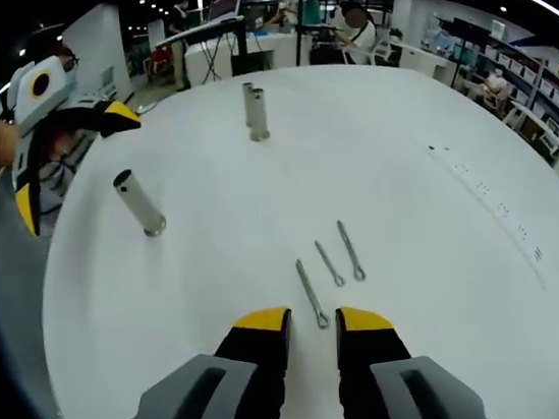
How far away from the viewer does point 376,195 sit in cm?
19.0

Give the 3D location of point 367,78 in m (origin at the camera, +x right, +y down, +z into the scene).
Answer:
(0.221, -0.353, 0.465)

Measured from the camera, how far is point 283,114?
31.0cm

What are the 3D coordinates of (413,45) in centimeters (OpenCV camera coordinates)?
(268.5, -357.6, 290.4)

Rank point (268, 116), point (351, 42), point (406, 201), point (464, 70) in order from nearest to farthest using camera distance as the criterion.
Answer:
1. point (406, 201)
2. point (268, 116)
3. point (351, 42)
4. point (464, 70)

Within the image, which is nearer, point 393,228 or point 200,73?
point 393,228

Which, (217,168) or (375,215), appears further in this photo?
(217,168)

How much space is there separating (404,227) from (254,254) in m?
0.129

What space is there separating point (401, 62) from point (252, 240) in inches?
139.21

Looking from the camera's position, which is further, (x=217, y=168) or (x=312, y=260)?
(x=217, y=168)

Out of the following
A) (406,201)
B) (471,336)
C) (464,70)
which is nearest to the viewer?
(471,336)

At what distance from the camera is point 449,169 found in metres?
0.213

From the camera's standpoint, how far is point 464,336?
3.69 inches

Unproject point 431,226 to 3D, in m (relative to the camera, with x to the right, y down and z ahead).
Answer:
(0.137, 0.015, 0.162)

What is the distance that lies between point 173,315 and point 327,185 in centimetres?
17.4

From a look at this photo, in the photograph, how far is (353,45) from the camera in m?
1.461

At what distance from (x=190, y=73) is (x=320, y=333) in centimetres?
211.6

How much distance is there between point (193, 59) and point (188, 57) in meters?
0.054

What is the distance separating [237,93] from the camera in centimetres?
39.9

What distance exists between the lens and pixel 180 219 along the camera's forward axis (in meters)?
0.188

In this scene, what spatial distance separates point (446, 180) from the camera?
200mm

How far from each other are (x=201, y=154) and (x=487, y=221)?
35.2 cm

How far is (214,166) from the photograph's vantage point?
0.771 feet
